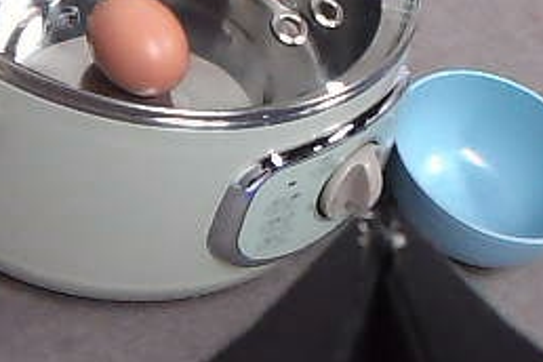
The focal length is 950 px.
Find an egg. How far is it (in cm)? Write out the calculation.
Pixel: (137, 36)
Edges: (98, 2), (178, 82)
Size in the image = sqrt((178 - 98)^2 + (82 - 2)^2) = 113 px
Physical size ≈ 5.4 cm
Depth = focal length * physical size / size in the image = 950 * 5.4 / 113 = 45.4 cm
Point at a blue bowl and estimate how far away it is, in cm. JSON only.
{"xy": [493, 173], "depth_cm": 55.0}
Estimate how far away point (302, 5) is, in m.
0.503
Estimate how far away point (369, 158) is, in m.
0.412
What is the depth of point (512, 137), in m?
0.551
